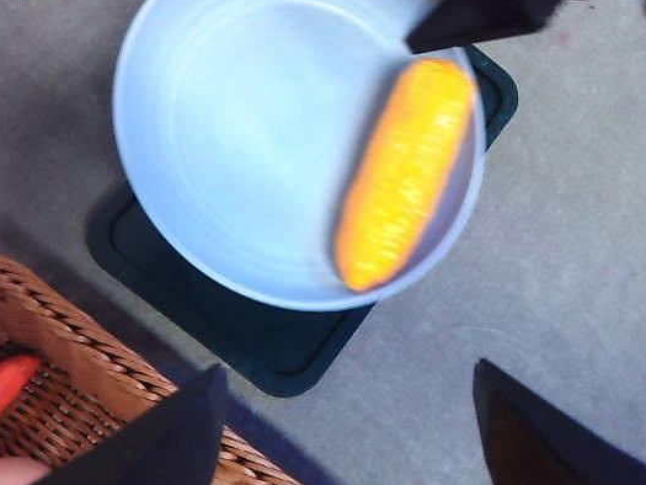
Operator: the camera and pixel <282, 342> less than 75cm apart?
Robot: Yes
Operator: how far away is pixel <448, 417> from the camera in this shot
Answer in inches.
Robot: 13.7in
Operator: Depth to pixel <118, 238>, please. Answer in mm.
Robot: 342mm
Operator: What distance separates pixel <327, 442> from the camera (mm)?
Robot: 336mm
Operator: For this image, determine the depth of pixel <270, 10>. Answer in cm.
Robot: 33.5cm
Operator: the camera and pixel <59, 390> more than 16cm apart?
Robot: Yes
